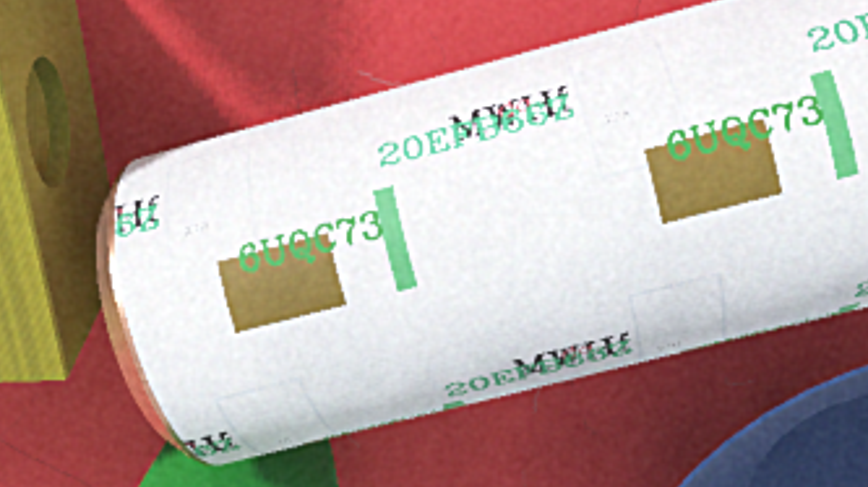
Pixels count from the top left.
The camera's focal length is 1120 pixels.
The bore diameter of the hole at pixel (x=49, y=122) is 0.020 m.
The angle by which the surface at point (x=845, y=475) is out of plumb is 90 deg.
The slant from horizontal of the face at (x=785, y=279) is 15 deg.
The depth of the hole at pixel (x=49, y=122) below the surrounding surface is 0.003 m.
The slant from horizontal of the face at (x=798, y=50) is 58 deg.
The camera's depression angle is 63 deg.
